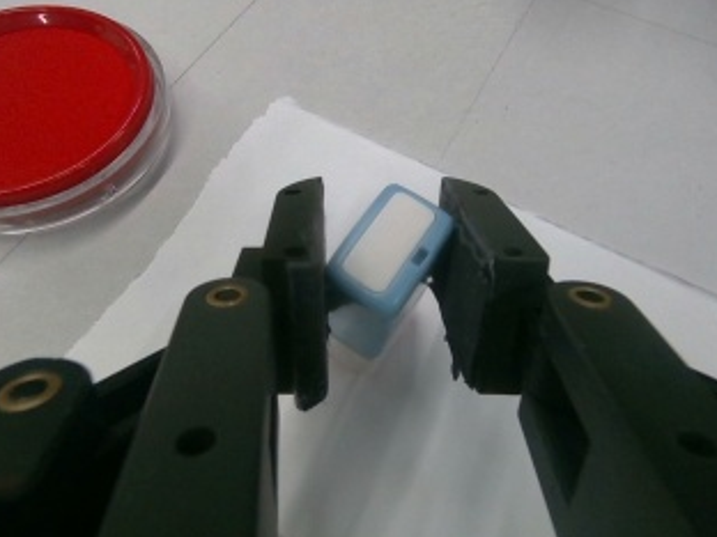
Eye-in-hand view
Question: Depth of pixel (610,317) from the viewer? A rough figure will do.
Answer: 7 cm

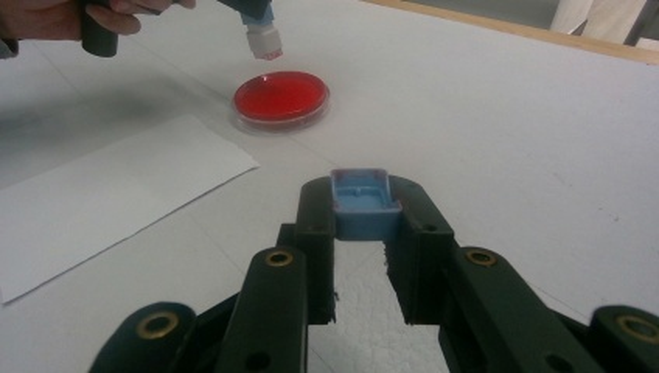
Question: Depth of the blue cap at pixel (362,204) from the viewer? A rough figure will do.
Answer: 10 cm

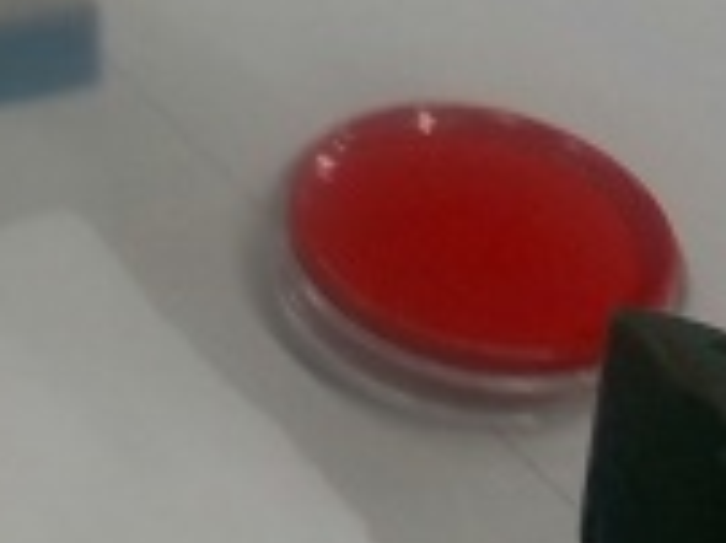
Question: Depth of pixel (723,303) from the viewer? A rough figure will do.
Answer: 25 cm

